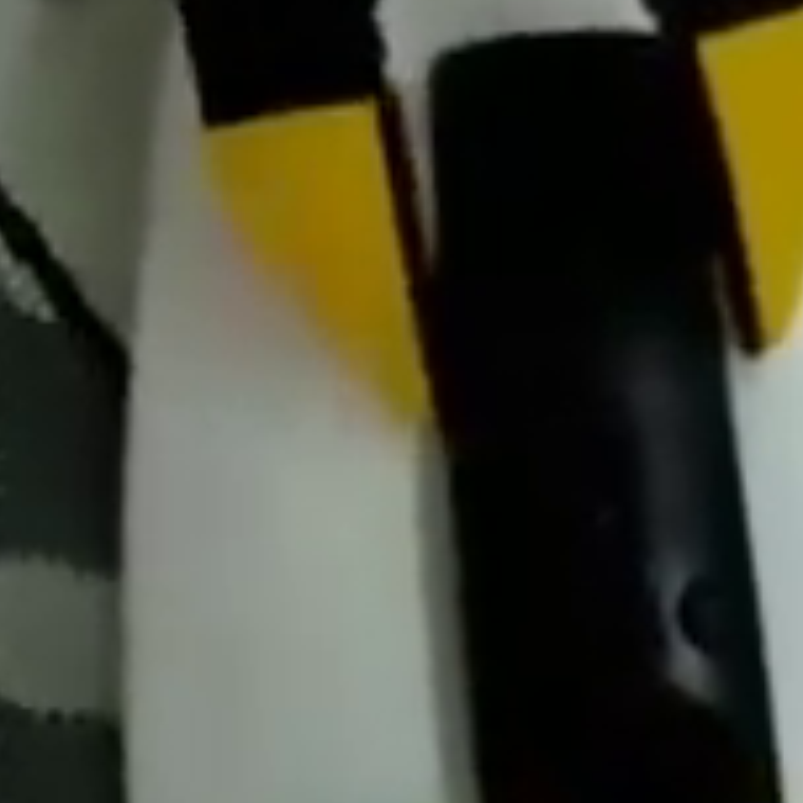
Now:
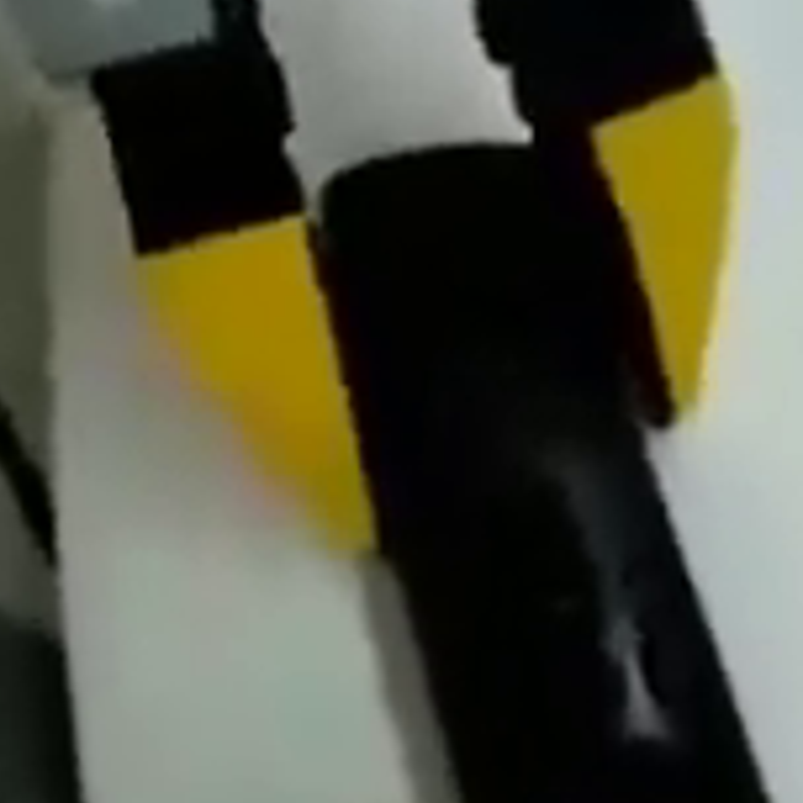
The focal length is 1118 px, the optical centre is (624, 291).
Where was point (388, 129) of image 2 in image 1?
[517, 5]
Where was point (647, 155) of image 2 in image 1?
[752, 74]
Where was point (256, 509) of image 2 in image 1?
[324, 387]
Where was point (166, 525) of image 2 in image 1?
[234, 393]
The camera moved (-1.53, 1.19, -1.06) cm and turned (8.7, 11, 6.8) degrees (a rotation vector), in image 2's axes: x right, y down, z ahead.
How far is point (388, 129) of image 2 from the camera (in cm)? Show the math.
In image 1: (517, 5)
Lens distortion: too large to triangulate
Depth by eye ~ 18.6 cm
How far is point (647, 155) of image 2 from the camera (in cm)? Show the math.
In image 1: (752, 74)
Lens distortion: small
With the camera's turn undone = (752, 74) rotated by (-8.7, -11, -6.8) degrees = (520, 246)
Shift in x = 520 - 647 = -127 px
Pixels from centre = 520 - 624 = -104 px
Depth = (focal length * move right - pixels from centre * move ahead) / shift = (1118 * (-1.53) - (-104) * (-1.06)) / (-127) = (-1710.54 - 110.24) / (-127) = -1820.78 / (-127) = 14.3 cm
